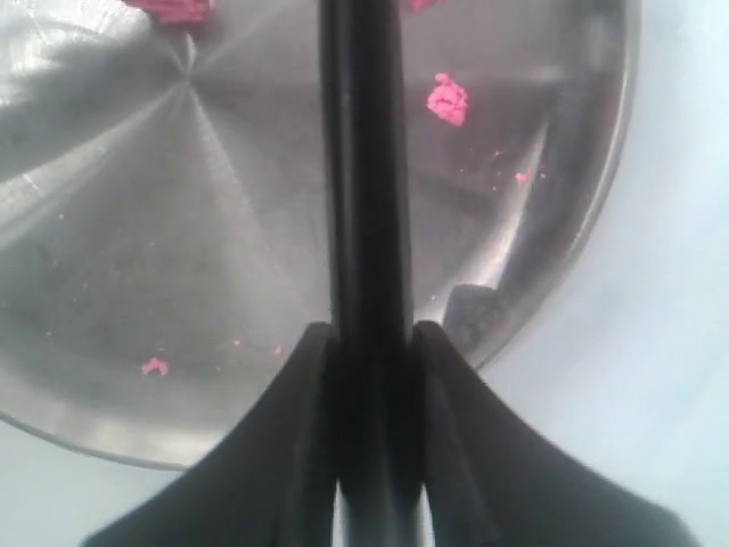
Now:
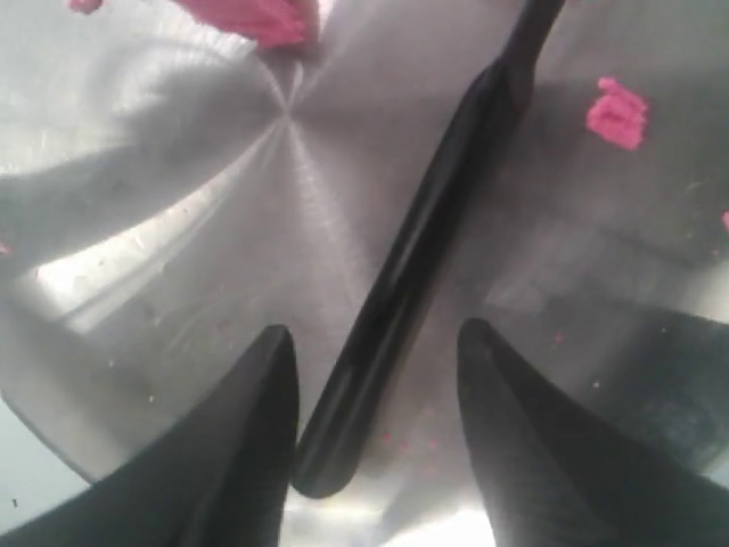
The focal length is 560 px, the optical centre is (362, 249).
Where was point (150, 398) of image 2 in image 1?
[48, 333]
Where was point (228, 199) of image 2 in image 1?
[129, 152]
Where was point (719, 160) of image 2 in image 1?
[514, 137]
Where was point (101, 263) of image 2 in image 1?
out of view
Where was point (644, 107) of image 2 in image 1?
[466, 96]
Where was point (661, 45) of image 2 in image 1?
[478, 50]
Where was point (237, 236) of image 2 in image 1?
[137, 185]
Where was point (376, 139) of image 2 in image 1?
[265, 106]
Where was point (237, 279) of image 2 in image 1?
[137, 224]
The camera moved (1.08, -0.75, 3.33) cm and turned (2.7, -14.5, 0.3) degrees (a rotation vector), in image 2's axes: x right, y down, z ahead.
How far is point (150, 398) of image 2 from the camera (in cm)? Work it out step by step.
Match in image 1: (48, 333)
Lens distortion: small
Corrected for the turn = (48, 333) rotated by (-2.7, 14.5, -0.3) degrees = (213, 352)
Shift in x = 213 - 150 = 63 px
Pixels from centre = 213 - 362 = -149 px
Depth = (focal length × move right - pixels from centre × move ahead) / shift = (560 × 1.08 - (-149) × 3.33) / 63 = (604.8 - (-496.17)) / 63 = 1100.97 / 63 = 17.5 cm
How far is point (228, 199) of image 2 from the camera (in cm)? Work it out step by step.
Match in image 1: (129, 152)
Lens distortion: small
Corrected for the turn = (129, 152) rotated by (-2.7, 14.5, -0.3) degrees = (283, 185)
Shift in x = 283 - 228 = 55 px
Pixels from centre = 283 - 362 = -79 px
Depth = (focal length × move right - pixels from centre × move ahead) / shift = (560 × 1.08 - (-79) × 3.33) / 55 = (604.8 - (-263.07)) / 55 = 867.87 / 55 = 15.8 cm
